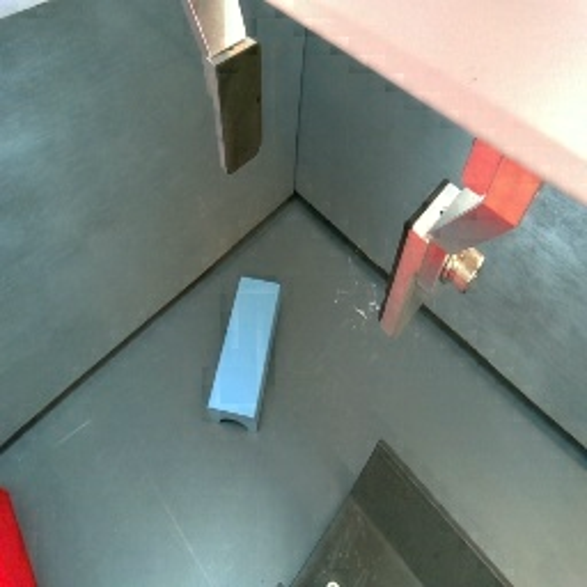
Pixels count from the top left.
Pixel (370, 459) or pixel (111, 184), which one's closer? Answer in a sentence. That's pixel (370, 459).
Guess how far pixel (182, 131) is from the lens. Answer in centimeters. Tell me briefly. Looks like 34.1 cm.
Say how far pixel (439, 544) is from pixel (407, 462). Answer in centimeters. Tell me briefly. Best guess: 5.5 cm.
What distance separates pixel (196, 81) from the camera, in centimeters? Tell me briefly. Around 34.6 cm.
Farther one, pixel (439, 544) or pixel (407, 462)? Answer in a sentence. That's pixel (407, 462).
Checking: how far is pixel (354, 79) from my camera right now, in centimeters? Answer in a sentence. I'd say 37.5 cm.
